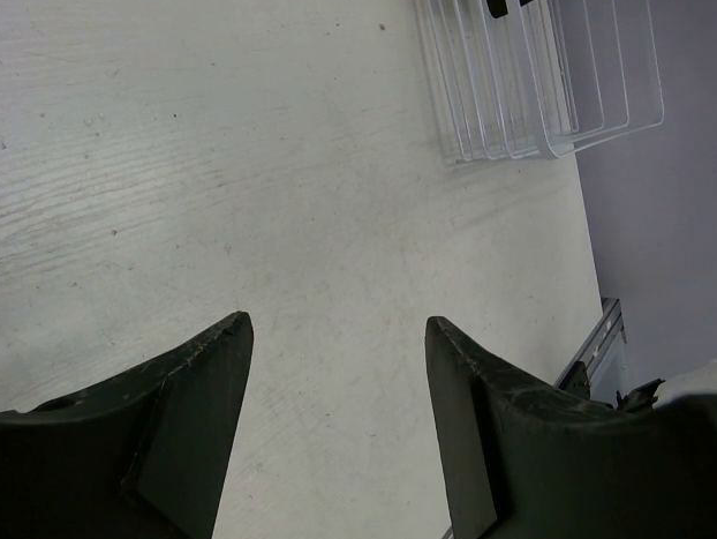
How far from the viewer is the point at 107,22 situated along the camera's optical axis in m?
0.249

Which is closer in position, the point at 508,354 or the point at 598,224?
the point at 508,354

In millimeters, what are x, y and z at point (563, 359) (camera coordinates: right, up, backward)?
(298, -131, -657)

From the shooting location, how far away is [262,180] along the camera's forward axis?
1.038 feet

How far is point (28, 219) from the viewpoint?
0.222m

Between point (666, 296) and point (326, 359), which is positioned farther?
point (666, 296)

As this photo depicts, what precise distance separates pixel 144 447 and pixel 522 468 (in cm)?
6.0

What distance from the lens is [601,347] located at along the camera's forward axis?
2.493 ft

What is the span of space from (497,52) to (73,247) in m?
0.504

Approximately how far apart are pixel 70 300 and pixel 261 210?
0.130m

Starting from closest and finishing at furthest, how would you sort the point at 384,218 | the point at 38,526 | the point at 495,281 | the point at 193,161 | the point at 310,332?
the point at 38,526 < the point at 193,161 < the point at 310,332 < the point at 384,218 < the point at 495,281

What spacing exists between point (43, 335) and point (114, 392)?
0.184 m

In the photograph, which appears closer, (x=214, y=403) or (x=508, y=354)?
(x=214, y=403)

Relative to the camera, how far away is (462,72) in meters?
0.491

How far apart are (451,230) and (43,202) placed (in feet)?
1.162

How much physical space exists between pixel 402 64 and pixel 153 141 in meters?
0.254

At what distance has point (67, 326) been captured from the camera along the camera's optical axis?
9.16 inches

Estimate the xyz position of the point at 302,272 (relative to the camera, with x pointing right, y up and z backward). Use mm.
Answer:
(-42, -3, -338)

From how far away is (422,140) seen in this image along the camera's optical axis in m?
0.441

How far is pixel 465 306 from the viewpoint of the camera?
0.487 metres

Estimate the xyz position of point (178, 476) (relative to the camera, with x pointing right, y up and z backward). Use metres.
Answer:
(-0.036, -0.041, -0.089)

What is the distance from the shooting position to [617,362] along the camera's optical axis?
81.8cm

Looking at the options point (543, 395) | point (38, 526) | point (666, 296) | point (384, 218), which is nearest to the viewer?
point (38, 526)
